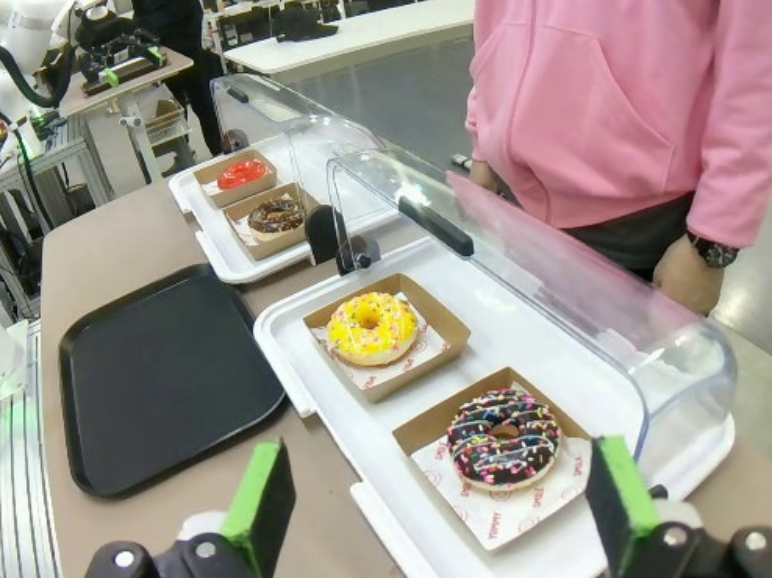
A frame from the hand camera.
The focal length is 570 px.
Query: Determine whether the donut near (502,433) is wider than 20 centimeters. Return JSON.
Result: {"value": false}
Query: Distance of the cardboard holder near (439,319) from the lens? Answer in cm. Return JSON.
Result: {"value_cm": 59.1}
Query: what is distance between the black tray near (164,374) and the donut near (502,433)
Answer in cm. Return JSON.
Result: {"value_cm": 43.3}
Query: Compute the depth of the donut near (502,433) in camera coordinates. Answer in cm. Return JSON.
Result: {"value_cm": 44.7}
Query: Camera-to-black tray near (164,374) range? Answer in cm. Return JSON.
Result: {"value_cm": 65.8}
